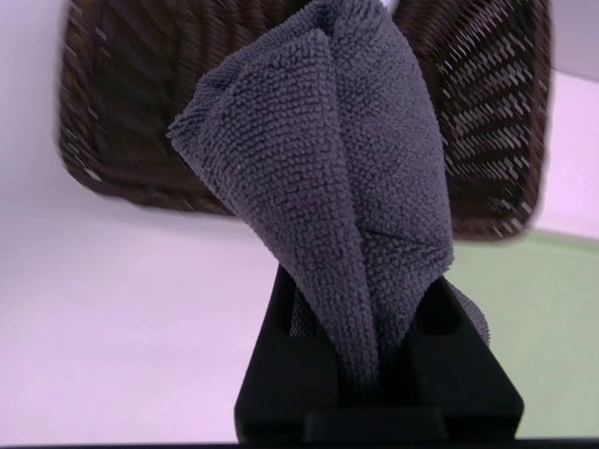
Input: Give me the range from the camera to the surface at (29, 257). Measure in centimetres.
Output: 31.1 centimetres.
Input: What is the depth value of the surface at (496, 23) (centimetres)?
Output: 29.6 centimetres.
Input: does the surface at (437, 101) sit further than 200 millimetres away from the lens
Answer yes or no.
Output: Yes.
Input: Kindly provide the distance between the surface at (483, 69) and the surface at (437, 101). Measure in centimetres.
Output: 5.2 centimetres.
